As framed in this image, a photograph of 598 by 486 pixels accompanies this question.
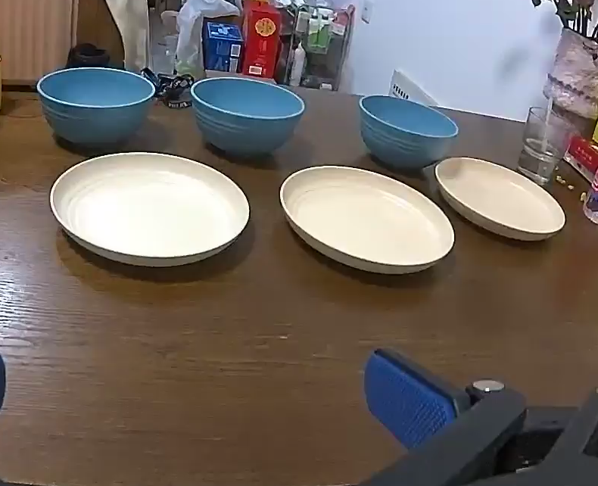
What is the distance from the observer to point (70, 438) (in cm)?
33.3

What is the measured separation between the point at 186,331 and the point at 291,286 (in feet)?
0.393

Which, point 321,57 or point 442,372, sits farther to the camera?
point 321,57

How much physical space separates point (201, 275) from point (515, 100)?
112.1 cm

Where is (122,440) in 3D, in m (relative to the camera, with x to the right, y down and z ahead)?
(-0.112, 0.132, 0.344)

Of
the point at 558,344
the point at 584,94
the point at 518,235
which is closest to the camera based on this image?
the point at 558,344

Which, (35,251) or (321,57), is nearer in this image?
(35,251)

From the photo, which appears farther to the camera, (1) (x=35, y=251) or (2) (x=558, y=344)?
(2) (x=558, y=344)

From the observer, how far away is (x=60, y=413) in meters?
0.347

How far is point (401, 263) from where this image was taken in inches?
21.38

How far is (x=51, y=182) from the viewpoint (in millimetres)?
579

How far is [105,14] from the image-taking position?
0.986 m

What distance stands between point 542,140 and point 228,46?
5.544 feet

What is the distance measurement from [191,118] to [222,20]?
6.296 ft

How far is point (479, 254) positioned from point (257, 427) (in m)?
0.376

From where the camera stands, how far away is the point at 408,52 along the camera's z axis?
189.6cm

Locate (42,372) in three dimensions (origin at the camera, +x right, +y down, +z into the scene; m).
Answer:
(-0.182, 0.097, 0.371)

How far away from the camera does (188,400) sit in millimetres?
388

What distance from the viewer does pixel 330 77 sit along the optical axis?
2.578 meters

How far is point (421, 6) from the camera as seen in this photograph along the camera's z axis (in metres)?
1.793

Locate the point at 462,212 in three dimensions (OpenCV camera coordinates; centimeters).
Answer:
(21.1, -3.7, 70.2)

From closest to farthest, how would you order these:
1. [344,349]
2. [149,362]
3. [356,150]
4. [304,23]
[149,362] → [344,349] → [356,150] → [304,23]

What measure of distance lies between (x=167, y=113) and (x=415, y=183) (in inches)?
14.68
